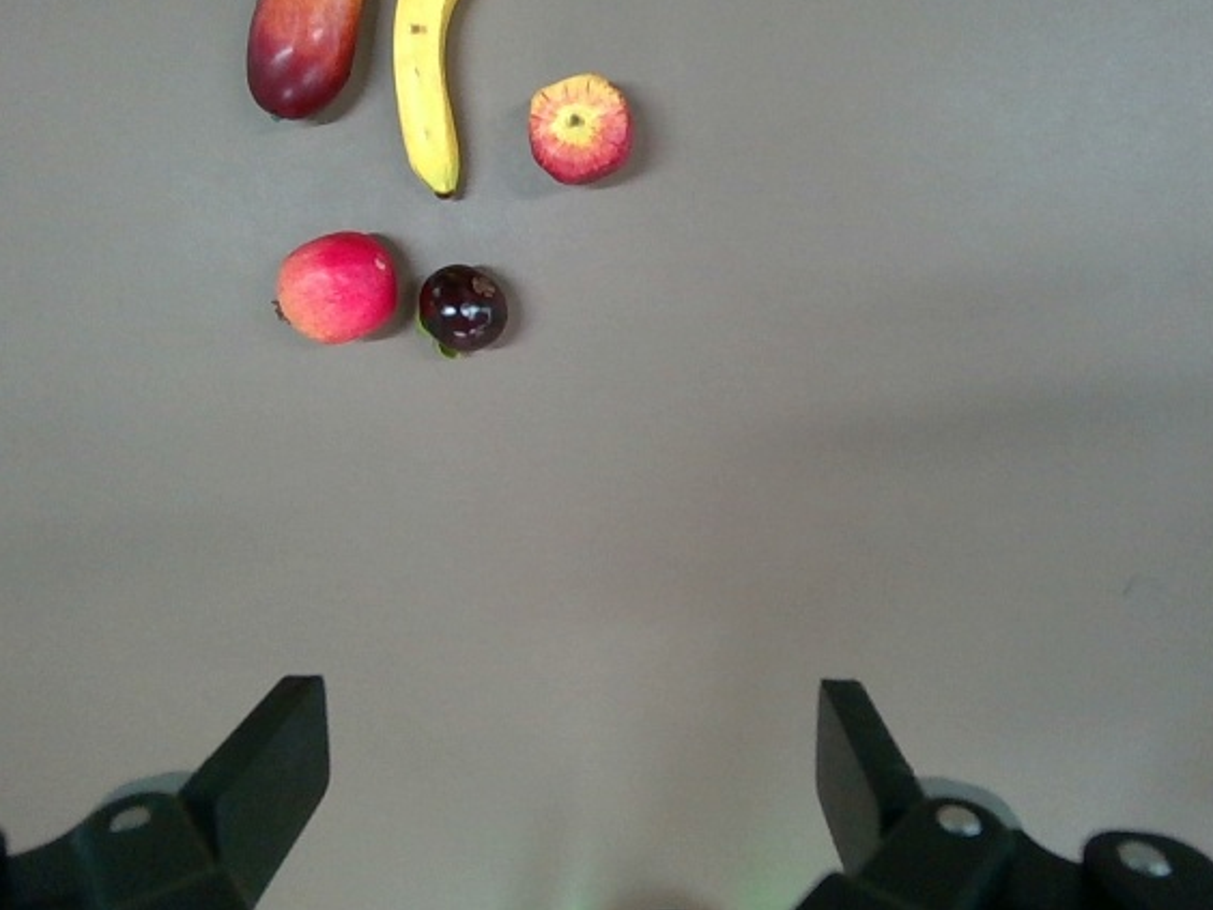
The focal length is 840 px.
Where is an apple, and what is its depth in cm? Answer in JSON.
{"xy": [577, 128], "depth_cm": 52.3}
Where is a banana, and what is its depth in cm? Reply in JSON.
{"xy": [439, 39], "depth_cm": 54.7}
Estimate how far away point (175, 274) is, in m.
0.620
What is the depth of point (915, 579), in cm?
63.2
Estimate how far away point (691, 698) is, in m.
0.664
